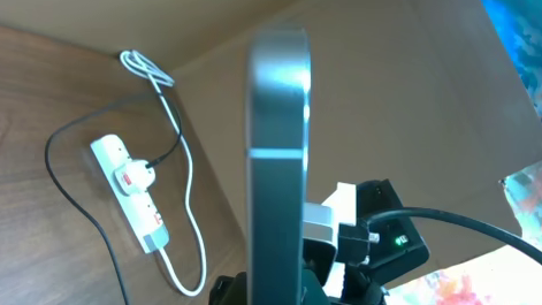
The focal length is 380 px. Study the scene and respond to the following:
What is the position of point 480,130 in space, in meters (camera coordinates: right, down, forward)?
(0.493, -0.051, 0.870)

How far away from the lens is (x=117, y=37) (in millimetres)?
739

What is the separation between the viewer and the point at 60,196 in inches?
19.57

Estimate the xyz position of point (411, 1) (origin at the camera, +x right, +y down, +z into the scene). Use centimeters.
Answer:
(33.4, -35.8, 88.5)

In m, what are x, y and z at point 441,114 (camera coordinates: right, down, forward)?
(0.406, -0.090, 0.885)

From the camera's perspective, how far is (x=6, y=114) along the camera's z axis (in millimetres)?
476

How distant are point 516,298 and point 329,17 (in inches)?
87.18

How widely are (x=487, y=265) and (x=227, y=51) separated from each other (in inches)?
83.61

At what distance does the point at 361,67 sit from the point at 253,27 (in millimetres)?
306

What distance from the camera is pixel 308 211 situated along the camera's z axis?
0.580ft

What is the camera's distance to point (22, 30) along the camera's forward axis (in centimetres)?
57.3

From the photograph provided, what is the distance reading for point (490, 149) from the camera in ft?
2.854

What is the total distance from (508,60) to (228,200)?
0.770 meters

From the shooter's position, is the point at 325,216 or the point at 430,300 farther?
the point at 430,300

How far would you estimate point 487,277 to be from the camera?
224.1 centimetres

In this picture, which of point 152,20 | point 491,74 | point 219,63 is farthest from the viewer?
point 219,63

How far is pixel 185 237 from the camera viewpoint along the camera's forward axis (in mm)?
740

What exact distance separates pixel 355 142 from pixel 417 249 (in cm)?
68.2

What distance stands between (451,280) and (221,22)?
2174 millimetres

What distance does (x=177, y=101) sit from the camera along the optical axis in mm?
1010

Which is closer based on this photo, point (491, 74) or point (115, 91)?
point (115, 91)

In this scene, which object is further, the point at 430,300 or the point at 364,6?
the point at 430,300

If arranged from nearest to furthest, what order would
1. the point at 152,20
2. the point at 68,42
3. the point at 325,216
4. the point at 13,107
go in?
the point at 325,216
the point at 13,107
the point at 68,42
the point at 152,20
